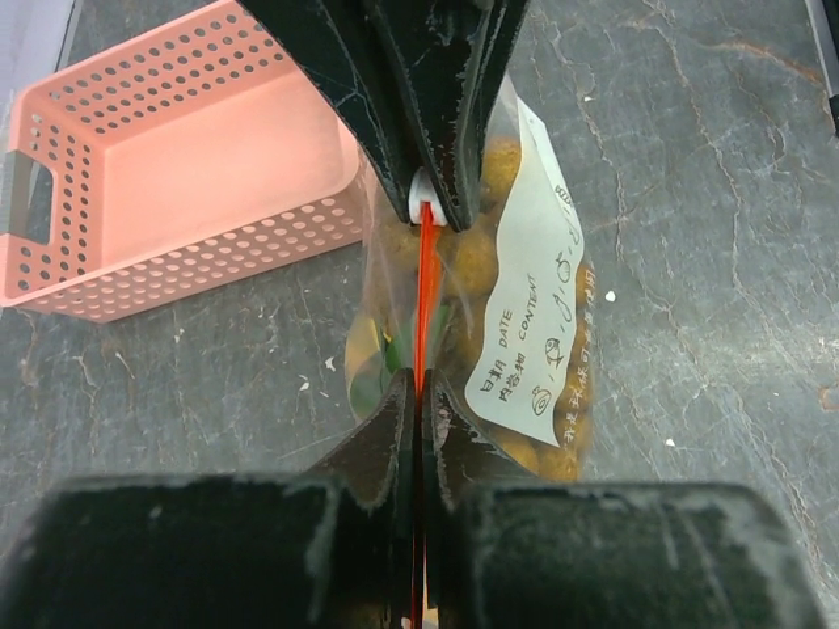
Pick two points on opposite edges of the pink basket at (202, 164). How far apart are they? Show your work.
Real span: about 21.5 cm
Opposite edges: (120, 44), (200, 290)
Apparent span = sqrt((200 - 120)^2 + (290 - 44)^2) = 259 px
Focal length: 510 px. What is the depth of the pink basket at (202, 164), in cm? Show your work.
Depth = focal length * real span / apparent span = 510 * 21.5 / 259 = 42.3 cm
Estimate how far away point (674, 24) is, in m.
0.38
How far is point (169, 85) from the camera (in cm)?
45.6
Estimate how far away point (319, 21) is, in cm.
8.3
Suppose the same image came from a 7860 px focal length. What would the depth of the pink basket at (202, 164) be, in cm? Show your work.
Depth = focal length * real span / apparent span = 7860 * 21.5 / 259 = 652.5 cm
